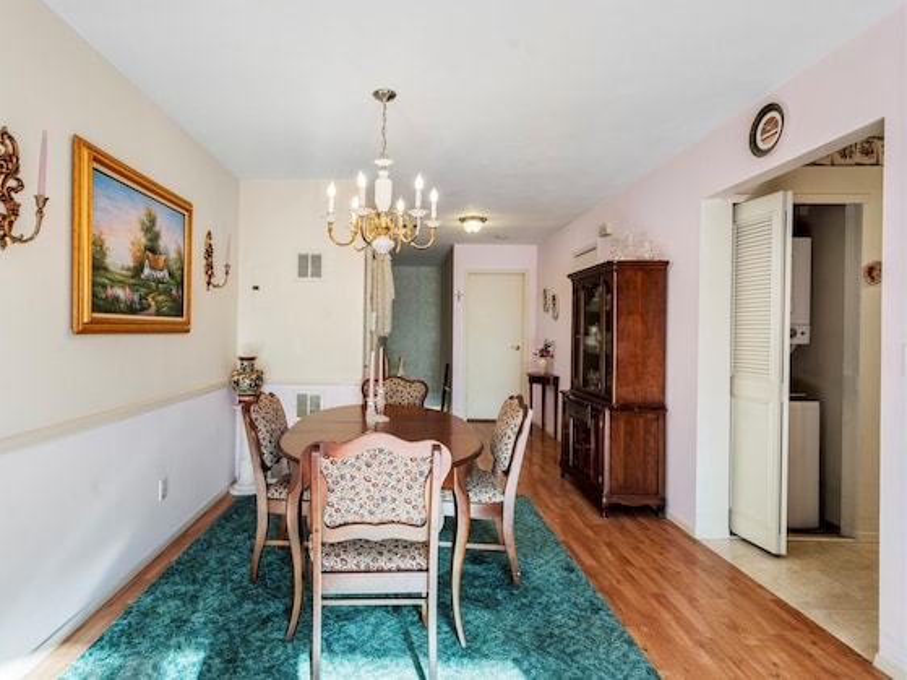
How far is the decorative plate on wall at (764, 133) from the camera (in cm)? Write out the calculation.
Edge pixels: (775, 102), (757, 157)
Actual span ~ 29.5 cm
Span in the image = sqrt((775 - 757)**2 + (157 - 102)**2) = 58 px
Focal length ~ 530 px
Depth = focal length * actual span / span in the image = 530 * 29.5 / 58 = 269.6 cm
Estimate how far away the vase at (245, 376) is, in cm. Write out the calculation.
Edge pixels: (246, 355), (246, 401)
Actual span ~ 34.0 cm
Span in the image = 401 - 355 = 46 px
Depth = focal length * actual span / span in the image = 530 * 34.0 / 46 = 391.7 cm
